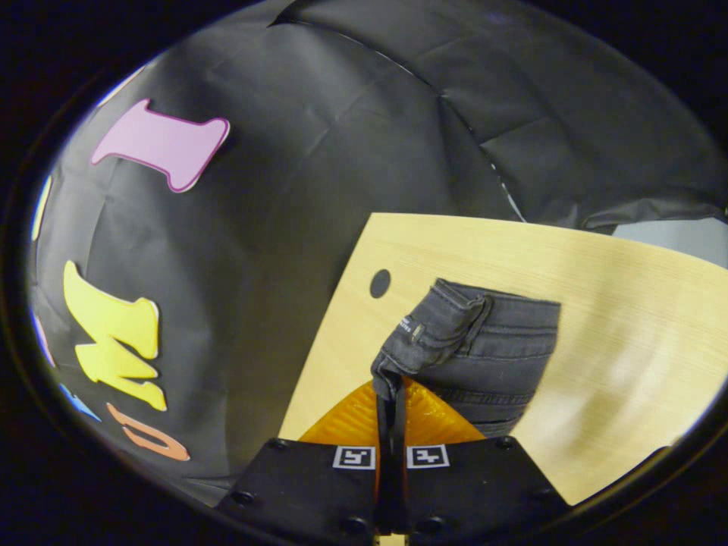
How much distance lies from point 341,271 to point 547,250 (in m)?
0.398

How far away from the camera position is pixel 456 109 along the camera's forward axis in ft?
1.531

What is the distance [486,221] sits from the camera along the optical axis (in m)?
0.272

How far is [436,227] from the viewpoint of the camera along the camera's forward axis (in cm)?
34.6

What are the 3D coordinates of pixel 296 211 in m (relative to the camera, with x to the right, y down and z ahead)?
(-0.125, -0.129, 0.424)

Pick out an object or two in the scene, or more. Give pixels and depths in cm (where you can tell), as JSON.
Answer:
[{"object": "table", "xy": [585, 265], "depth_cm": 15.5}, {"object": "waist", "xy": [467, 341]}]

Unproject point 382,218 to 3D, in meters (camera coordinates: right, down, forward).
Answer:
(0.036, -0.128, 0.484)

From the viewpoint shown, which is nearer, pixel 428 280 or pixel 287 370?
pixel 428 280

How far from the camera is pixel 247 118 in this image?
0.312 meters

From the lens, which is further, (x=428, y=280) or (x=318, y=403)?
(x=318, y=403)

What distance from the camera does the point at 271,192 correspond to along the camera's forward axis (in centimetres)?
38.1

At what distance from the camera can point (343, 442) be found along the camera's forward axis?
72 mm

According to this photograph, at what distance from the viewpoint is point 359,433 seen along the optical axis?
7.9 cm

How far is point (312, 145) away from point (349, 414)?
469 mm

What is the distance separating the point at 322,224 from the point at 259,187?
0.150 metres

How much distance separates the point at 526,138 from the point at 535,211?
1.040ft

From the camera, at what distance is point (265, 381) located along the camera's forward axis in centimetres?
47.3

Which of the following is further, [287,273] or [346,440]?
[287,273]
